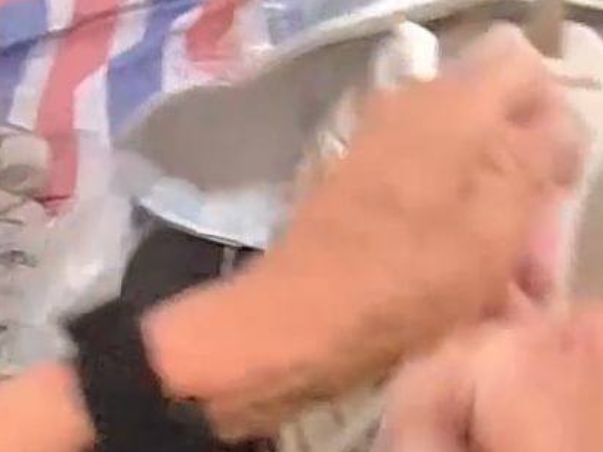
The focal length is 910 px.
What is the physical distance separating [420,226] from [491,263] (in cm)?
2.7

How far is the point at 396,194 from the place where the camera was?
239mm

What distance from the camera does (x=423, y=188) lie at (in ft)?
0.784

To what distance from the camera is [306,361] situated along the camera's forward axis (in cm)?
23.3

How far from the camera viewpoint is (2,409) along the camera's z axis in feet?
0.714

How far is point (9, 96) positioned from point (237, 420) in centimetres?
112.3

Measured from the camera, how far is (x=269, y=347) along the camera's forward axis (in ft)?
0.765

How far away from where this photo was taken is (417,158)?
0.792ft

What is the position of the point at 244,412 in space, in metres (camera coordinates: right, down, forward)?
(-0.015, 0.048, 0.236)

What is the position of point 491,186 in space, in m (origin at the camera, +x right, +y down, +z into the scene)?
(0.052, -0.011, 0.254)

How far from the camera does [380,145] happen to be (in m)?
0.246

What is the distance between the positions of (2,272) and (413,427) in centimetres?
79.5

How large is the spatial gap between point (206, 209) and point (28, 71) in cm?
96.2

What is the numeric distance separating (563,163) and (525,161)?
0.017 m

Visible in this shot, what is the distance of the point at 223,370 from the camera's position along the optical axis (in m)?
0.230

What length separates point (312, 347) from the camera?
23.3cm

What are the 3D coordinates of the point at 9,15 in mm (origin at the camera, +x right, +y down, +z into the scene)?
(-416, -300, 1257)

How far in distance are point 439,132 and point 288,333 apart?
0.217 feet
